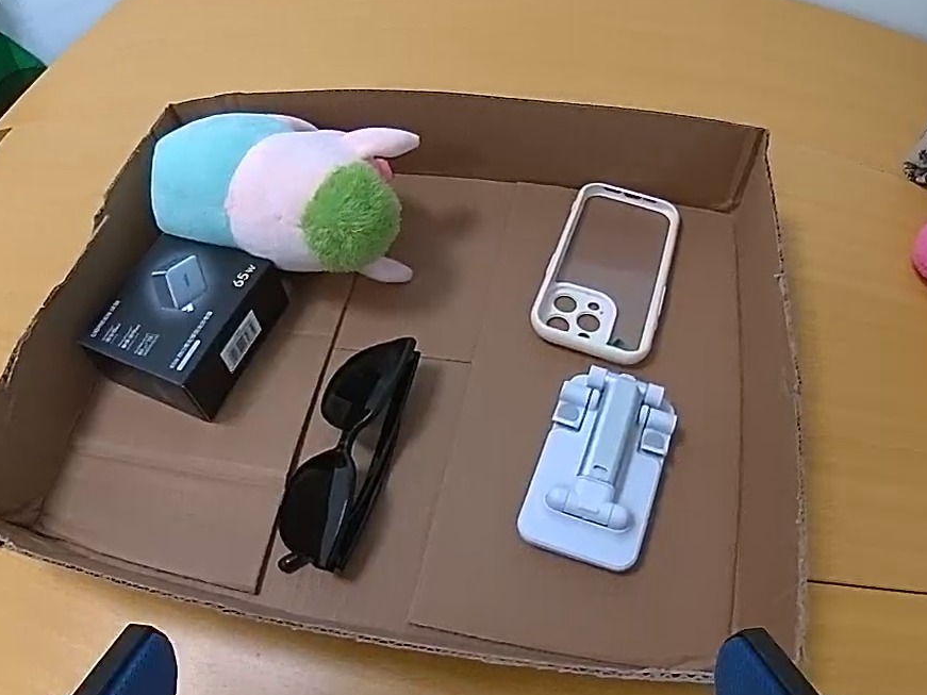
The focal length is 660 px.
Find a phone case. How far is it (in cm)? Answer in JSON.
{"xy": [607, 271], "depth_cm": 42.6}
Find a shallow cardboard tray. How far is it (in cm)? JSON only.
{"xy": [785, 389], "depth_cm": 30.4}
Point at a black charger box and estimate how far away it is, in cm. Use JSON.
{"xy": [184, 325], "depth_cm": 37.1}
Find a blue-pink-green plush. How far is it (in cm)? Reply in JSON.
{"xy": [275, 197], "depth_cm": 36.2}
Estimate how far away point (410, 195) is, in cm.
47.4
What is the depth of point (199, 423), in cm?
39.1
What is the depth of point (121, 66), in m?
0.65
